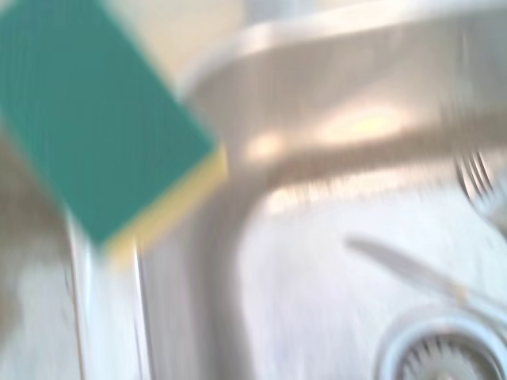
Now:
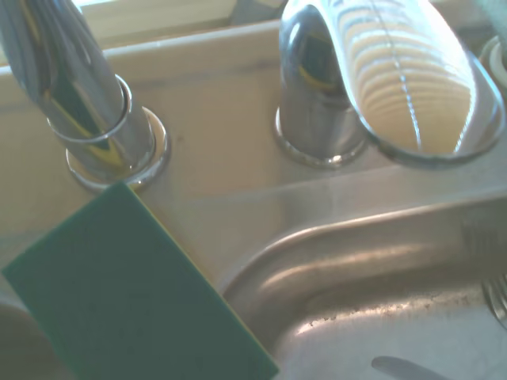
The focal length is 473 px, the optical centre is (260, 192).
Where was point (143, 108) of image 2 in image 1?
out of view
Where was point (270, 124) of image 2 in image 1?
out of view
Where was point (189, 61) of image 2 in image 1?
out of view
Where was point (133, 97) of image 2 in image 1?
out of view
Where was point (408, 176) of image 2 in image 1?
out of view
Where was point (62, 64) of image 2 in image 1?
out of view
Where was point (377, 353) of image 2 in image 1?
[348, 228]
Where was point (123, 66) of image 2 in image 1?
out of view
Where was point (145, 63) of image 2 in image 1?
out of view
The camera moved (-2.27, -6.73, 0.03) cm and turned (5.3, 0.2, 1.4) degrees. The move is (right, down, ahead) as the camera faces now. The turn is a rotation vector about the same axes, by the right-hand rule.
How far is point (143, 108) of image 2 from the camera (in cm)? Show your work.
Match in image 1: out of view, so can't triangulate
Estimated depth ~ 23.9 cm
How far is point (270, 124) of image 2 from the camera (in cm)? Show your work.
Match in image 1: out of view, so can't triangulate
Estimated depth ~ 23.9 cm
